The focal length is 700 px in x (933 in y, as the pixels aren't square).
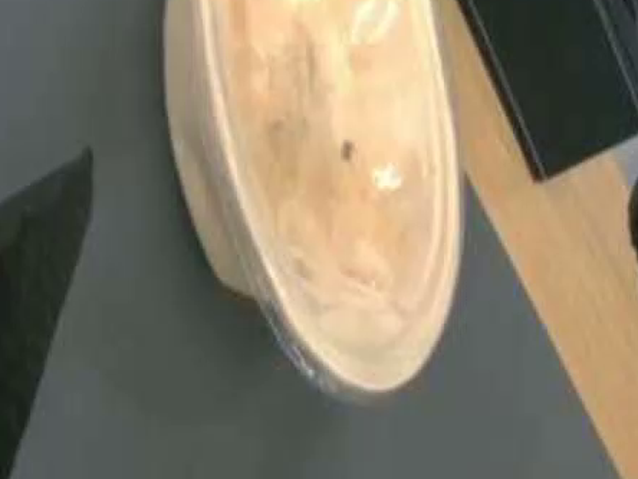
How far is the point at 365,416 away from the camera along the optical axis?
326mm

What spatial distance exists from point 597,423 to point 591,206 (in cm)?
15.8

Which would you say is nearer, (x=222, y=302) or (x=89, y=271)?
(x=89, y=271)

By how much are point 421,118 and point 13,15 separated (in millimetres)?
168

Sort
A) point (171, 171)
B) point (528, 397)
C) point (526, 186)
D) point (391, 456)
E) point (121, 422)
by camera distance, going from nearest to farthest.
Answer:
1. point (121, 422)
2. point (171, 171)
3. point (391, 456)
4. point (528, 397)
5. point (526, 186)

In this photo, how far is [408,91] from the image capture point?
0.311m

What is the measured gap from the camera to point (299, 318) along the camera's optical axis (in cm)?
22.6

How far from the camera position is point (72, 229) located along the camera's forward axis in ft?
0.396

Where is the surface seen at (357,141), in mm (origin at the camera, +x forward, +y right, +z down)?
(308, 17, -33)

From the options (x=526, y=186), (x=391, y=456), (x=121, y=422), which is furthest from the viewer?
(x=526, y=186)

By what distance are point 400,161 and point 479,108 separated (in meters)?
0.206

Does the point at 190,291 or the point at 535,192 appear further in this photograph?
the point at 535,192

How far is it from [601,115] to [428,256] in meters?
0.263

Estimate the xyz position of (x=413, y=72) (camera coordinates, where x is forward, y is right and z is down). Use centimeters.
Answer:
(31.3, 4.2, -5.7)

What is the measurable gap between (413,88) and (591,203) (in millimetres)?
354

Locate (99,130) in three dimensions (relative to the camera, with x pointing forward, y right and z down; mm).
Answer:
(255, -81, -31)

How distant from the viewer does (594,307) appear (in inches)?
21.82

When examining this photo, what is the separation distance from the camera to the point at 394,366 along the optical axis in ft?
0.828

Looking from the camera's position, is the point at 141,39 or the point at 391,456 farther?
the point at 391,456

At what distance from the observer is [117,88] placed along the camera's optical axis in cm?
26.4

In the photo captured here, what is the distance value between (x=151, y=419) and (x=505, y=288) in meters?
0.274

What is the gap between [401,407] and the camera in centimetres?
34.8

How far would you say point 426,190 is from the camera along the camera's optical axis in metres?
0.298
